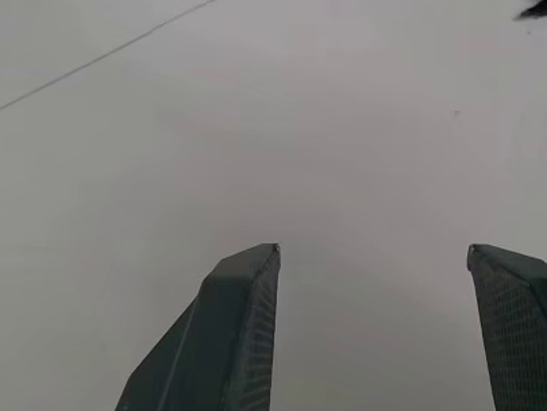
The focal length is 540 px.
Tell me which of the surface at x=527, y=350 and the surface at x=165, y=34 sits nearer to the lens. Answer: That would be the surface at x=527, y=350.
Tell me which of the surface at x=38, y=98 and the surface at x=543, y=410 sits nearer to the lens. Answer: That would be the surface at x=543, y=410.
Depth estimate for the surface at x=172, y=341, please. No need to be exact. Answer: Estimated at 0.07 metres.
